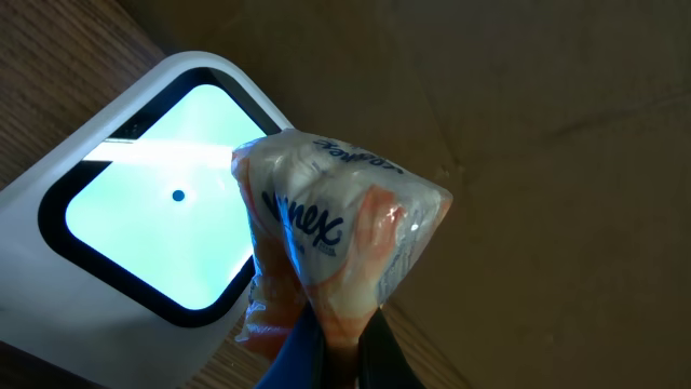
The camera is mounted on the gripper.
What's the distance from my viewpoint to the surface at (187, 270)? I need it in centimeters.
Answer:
Estimated at 13.0cm.
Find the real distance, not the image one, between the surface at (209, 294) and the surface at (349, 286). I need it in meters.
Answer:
Approximately 0.084m.
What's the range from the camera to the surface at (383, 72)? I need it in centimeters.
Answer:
Roughly 19.8cm from the viewpoint.
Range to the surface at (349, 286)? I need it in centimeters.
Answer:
Close to 7.2cm.
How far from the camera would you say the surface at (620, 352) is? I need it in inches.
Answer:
Close to 11.1in.
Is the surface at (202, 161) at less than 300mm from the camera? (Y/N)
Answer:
Y
